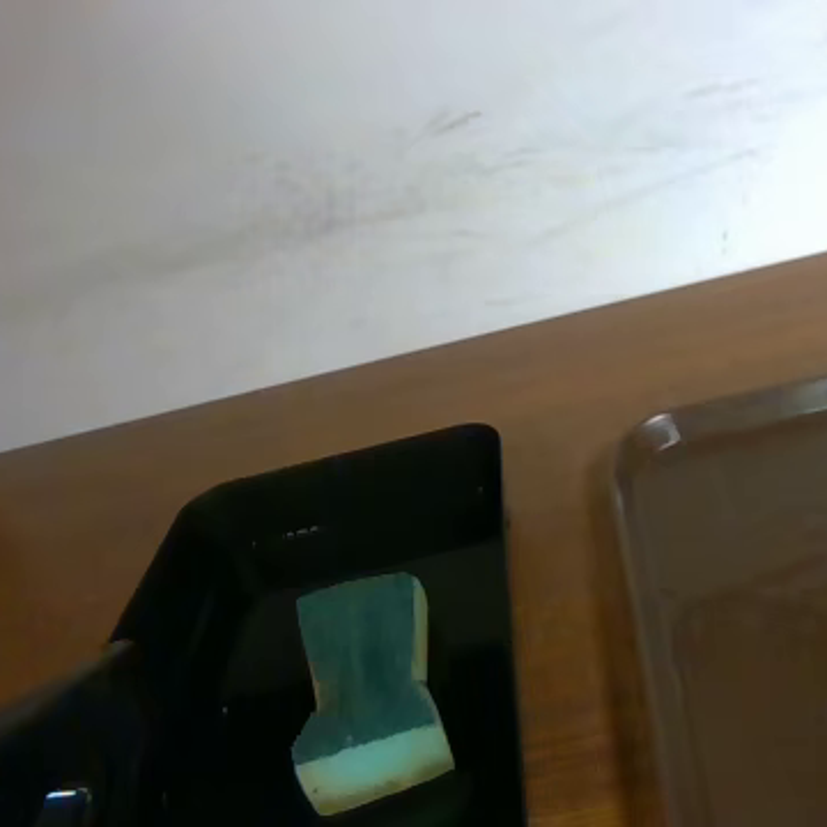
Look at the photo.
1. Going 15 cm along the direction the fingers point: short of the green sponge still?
no
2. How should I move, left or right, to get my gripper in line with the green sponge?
left
